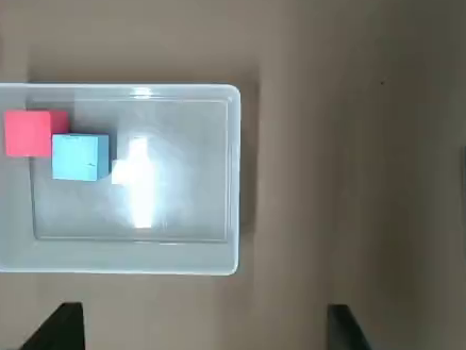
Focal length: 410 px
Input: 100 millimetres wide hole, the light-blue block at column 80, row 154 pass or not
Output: yes
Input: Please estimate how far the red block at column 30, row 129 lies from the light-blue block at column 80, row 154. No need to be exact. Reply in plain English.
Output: I get 72 millimetres.
